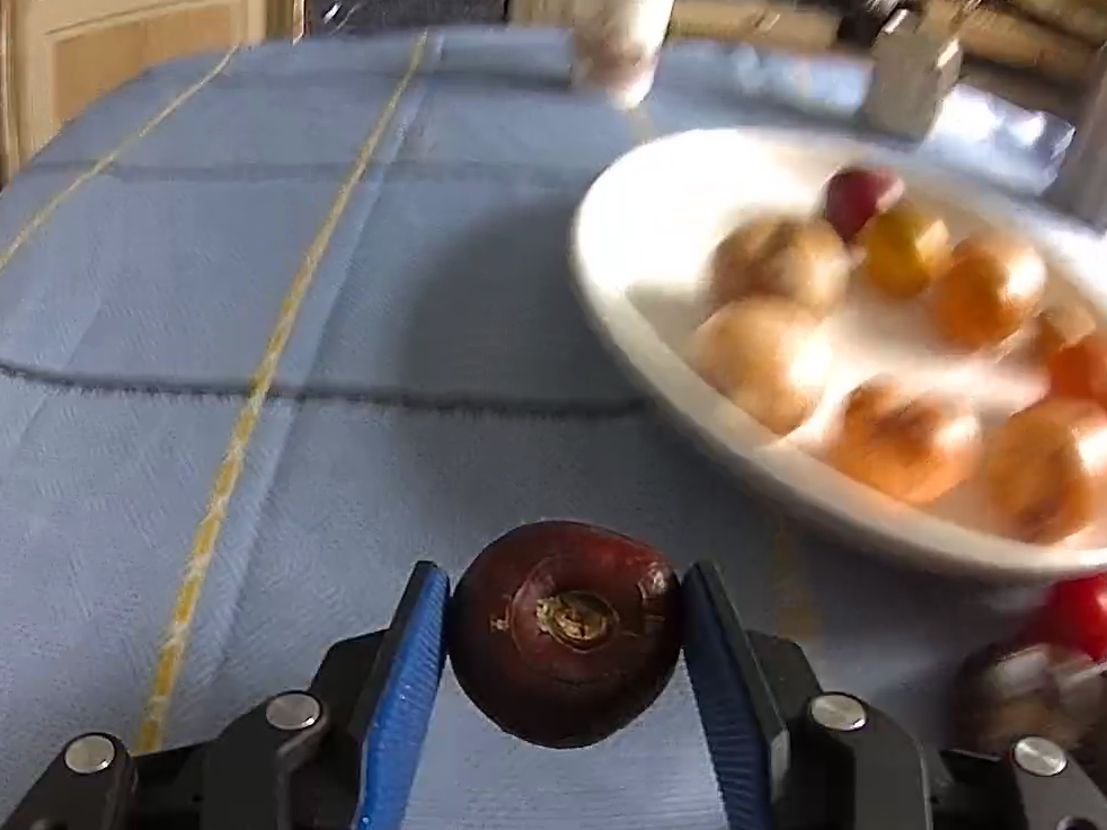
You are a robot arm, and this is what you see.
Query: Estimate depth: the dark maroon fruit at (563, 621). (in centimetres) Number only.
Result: 10.8
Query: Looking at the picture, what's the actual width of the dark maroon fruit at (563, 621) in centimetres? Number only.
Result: 3.8
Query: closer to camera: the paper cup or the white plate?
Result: white plate
